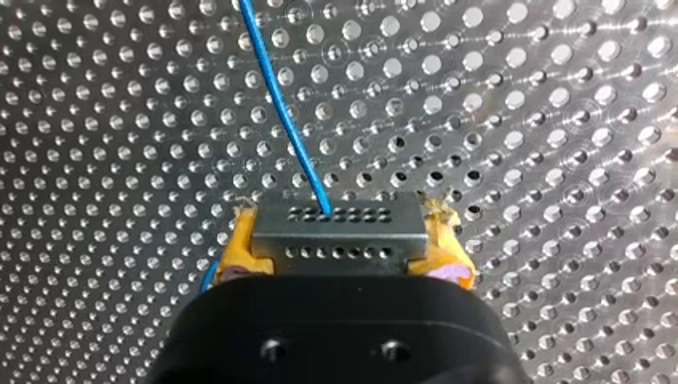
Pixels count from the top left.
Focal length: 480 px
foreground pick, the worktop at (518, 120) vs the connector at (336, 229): The connector.
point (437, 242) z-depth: 12.2 centimeters.
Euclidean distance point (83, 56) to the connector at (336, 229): 25.7 centimeters.
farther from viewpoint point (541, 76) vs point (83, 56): Point (83, 56).
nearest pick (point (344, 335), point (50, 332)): Point (344, 335).
